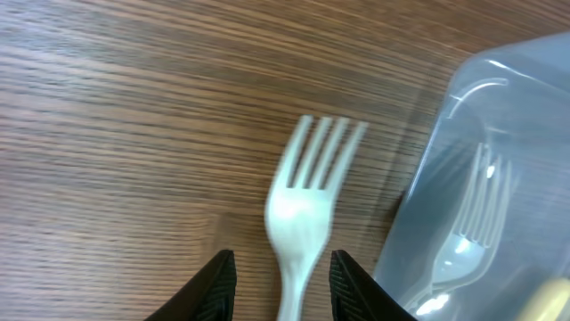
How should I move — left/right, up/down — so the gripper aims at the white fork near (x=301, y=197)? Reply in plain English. It needs 0.3 in right and 0.3 in up.
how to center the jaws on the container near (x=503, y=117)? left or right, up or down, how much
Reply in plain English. Adjust 3.8 in right and 1.3 in up.
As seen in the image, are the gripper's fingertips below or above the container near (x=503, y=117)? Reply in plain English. In the image, the gripper's fingertips are below the container near (x=503, y=117).
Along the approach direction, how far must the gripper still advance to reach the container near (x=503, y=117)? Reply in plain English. 2.1 in along the approach axis.
